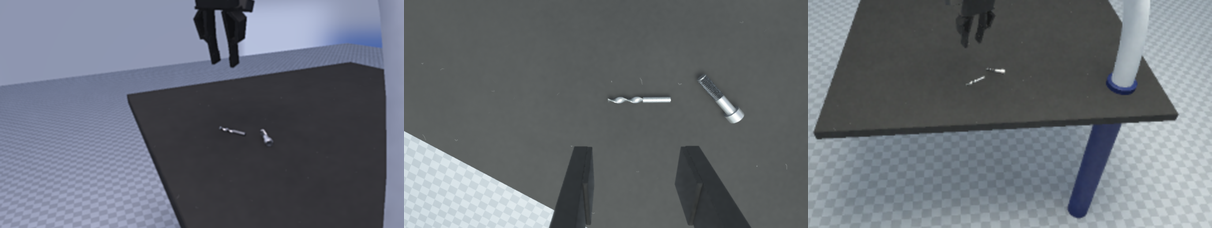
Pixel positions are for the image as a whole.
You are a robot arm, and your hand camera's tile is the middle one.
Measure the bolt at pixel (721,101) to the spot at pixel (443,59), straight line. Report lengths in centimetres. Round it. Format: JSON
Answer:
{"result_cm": 29}
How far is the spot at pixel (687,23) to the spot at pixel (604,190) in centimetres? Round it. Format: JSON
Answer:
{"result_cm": 20}
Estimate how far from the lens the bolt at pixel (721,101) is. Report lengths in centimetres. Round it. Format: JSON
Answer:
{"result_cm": 22}
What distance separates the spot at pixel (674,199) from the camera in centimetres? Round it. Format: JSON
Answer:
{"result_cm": 27}
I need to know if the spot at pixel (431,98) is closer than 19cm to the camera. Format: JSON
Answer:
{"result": false}
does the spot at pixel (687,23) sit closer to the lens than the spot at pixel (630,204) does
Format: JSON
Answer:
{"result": true}
